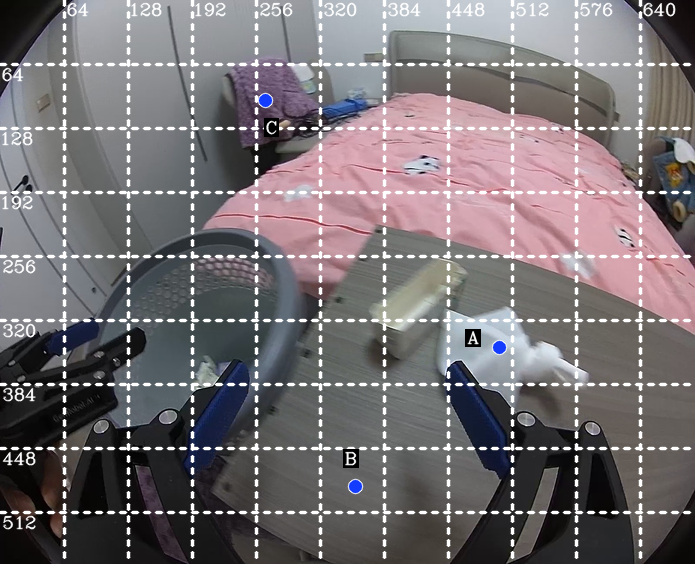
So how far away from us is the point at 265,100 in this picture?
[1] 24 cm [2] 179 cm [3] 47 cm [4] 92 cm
4
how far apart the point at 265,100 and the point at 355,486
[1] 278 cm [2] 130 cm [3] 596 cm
2
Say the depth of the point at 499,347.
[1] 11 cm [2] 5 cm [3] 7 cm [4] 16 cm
4
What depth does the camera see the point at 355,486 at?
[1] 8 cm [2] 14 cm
2
